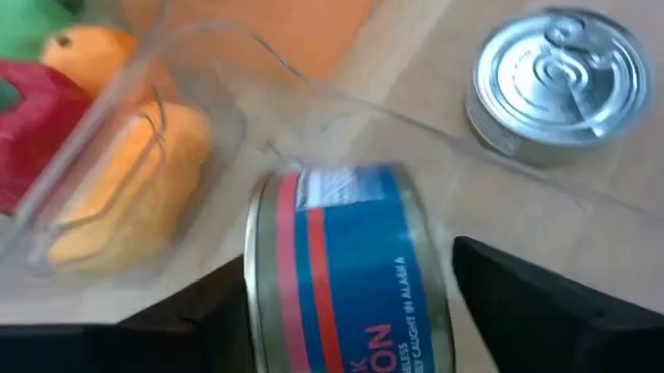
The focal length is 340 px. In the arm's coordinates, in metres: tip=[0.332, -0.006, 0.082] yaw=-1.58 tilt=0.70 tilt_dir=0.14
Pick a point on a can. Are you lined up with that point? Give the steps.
Can: pixel (349, 312)
Going straight down, the gripper lands at: (365, 248)
Gap right in the picture ≈ -0.004 m
Gap up in the picture ≈ -0.019 m
Picture right, in the arm's axes = (cos(yaw), sin(yaw)) = (cos(-1.58), sin(-1.58)) = (-0.009, -1.000)
Picture up, in the arm's axes = (-sin(yaw), cos(yaw)) = (1.000, -0.009)
Move = gap right × picture right + gap up × picture up = -0.004 × (-0.009, -1.000) + (-0.019) × (1.000, -0.009) = (-0.019, 0.004) m
Target = tip + move = (0.332, -0.006) + (-0.019, 0.004) = (0.313, -0.002) m
Distance to move = √((-0.019)² + 0.004²) = 0.019 m
Lined up (within 0.02 m)? 0.019 < 0.02, so yes
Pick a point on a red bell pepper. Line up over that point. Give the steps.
Red bell pepper: pixel (45, 103)
Going straight down, the gripper lands at: (365, 248)
Gap right in the picture ≈ -0.156 m
Gap up in the picture ≈ 0.078 m
Picture right, in the arm's axes = (cos(yaw), sin(yaw)) = (cos(-1.58), sin(-1.58)) = (-0.009, -1.000)
Picture up, in the arm's axes = (-sin(yaw), cos(yaw)) = (1.000, -0.009)
Move = gap right × picture right + gap up × picture up = -0.156 × (-0.009, -1.000) + 0.078 × (1.000, -0.009) = (0.079, 0.155) m
Target = tip + move = (0.332, -0.006) + (0.079, 0.155) = (0.411, 0.149) m
Distance to move = √(0.079² + 0.155²) = 0.174 m
Lined up before moving (within 0.02 m)? 0.174 ≥ 0.02, so no
